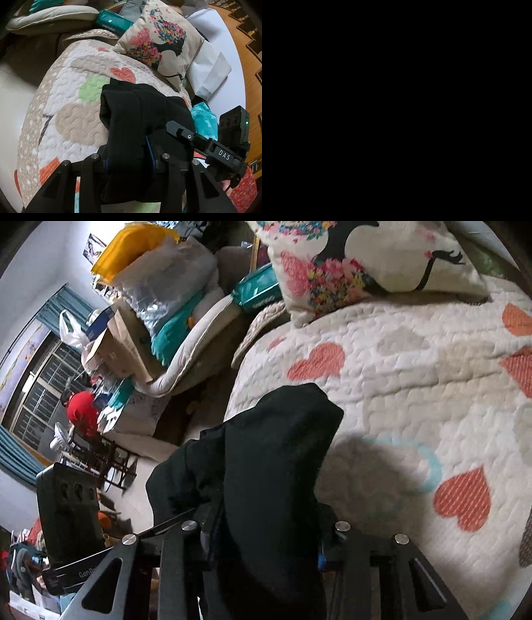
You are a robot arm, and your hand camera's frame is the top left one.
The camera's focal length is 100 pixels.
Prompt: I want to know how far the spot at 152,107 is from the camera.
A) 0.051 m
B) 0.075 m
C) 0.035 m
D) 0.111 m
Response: D)

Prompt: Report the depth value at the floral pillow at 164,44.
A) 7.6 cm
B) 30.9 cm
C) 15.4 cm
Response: B)

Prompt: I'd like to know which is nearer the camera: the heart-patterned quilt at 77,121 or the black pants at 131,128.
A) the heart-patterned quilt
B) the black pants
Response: B)

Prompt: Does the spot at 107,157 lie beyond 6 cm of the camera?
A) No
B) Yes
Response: B)

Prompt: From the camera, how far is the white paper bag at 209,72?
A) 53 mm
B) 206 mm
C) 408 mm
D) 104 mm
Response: C)

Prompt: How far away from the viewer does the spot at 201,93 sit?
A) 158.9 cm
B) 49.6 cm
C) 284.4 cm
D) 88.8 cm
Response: B)

